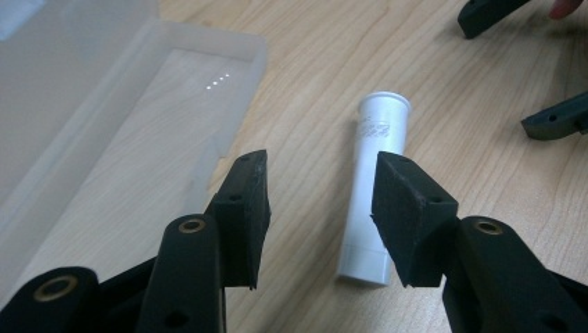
Q: Tell me the distance between the camera and the wooden table at (458,89).
A: From the lens, the wooden table at (458,89) is about 17.9 centimeters away.
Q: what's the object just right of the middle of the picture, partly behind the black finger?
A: a white cylindrical tube
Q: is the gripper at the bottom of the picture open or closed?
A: it's open
Q: Quick one: the spot at pixel (219,120) nearer the lens than the spot at pixel (28,135)?
A: Nope
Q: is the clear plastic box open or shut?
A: the clear plastic box is open.
Q: camera distance: the spot at pixel (454,118) less than the spot at pixel (278,292)?
A: Nope
